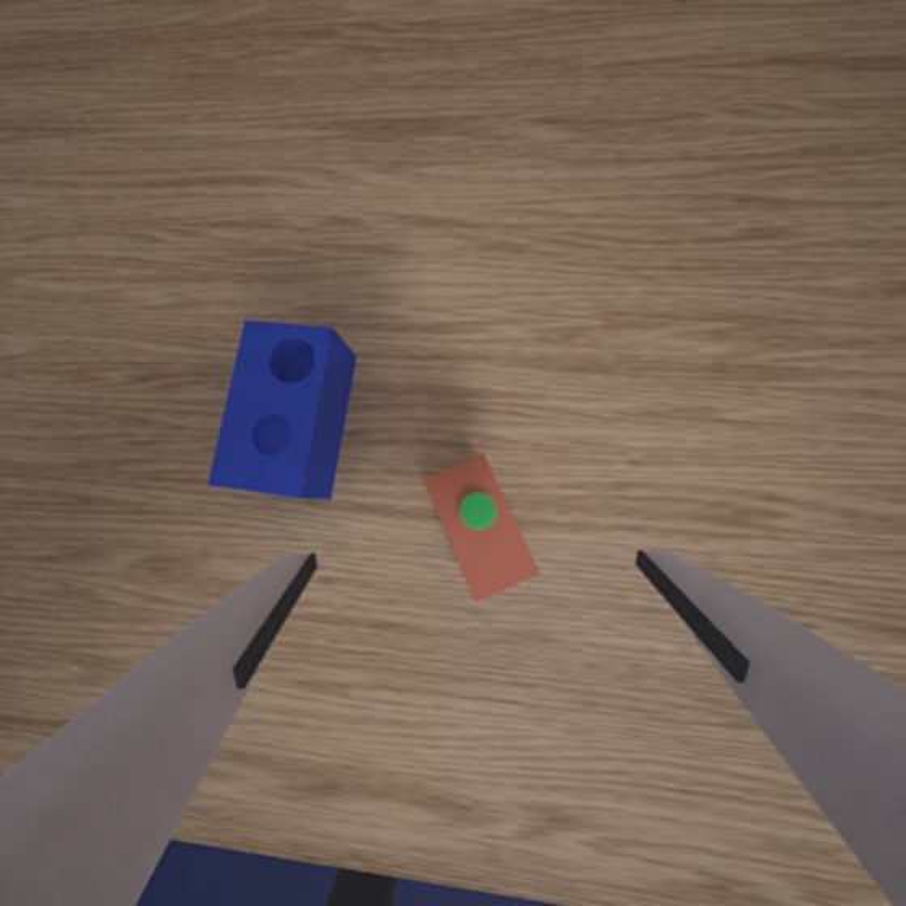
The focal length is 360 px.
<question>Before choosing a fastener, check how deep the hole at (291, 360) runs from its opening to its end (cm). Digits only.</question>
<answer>2.0</answer>
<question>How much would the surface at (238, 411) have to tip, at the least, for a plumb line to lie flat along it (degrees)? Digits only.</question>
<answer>90</answer>
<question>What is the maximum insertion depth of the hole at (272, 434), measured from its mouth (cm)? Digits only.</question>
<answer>0.7</answer>
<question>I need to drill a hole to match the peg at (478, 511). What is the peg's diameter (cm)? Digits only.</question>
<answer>2.0</answer>
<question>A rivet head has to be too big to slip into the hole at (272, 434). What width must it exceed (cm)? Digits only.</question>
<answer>2.8</answer>
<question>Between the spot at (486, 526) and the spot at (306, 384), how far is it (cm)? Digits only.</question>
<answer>15.2</answer>
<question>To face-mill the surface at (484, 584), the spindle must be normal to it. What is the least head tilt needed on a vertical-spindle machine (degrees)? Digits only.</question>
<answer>0</answer>
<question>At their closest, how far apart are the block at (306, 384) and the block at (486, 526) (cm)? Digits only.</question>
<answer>7.9</answer>
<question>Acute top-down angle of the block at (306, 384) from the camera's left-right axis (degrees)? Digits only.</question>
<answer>82</answer>
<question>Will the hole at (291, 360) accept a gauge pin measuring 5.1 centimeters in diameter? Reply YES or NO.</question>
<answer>NO</answer>
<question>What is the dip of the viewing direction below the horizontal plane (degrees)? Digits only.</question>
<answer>80</answer>
